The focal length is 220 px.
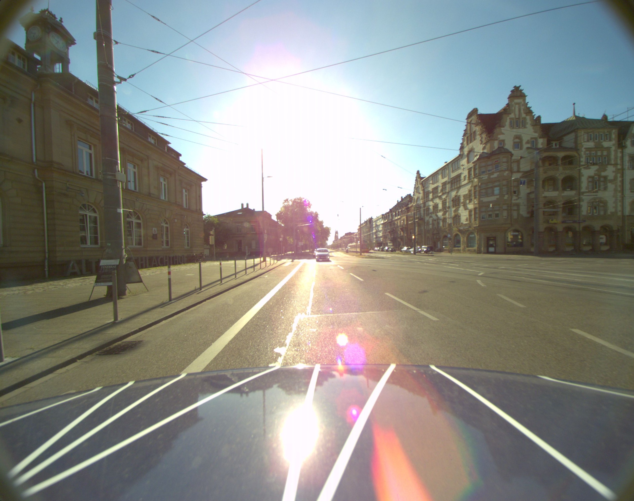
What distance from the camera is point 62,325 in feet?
16.5

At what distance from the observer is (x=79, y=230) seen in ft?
43.6

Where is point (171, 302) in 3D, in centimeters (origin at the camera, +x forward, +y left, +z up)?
(721, 476, -160)

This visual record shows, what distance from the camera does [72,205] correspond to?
12.8 m

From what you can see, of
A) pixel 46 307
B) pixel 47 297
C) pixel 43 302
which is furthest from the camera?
pixel 47 297

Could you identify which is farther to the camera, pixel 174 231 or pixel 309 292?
pixel 174 231

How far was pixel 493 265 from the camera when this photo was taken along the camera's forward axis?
17.9 metres

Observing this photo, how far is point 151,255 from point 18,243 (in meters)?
7.79

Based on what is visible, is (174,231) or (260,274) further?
(174,231)

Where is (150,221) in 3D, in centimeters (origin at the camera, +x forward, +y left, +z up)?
(1849, 1395, 264)

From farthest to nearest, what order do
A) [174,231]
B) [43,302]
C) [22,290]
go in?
1. [174,231]
2. [22,290]
3. [43,302]

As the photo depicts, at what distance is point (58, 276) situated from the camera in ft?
39.6

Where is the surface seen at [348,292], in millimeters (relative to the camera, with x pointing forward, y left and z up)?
(8544, -1149, -1500)

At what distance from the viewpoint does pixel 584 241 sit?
34788 millimetres

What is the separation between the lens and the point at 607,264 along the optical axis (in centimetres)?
1669

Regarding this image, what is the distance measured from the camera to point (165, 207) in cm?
2023

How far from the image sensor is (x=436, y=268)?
16.4 meters

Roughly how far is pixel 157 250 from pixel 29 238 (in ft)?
26.5

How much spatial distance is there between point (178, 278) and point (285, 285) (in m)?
6.51

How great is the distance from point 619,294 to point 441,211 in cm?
4638

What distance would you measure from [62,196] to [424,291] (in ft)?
62.6

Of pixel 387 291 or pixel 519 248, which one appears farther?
pixel 519 248

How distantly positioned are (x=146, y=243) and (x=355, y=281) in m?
17.4
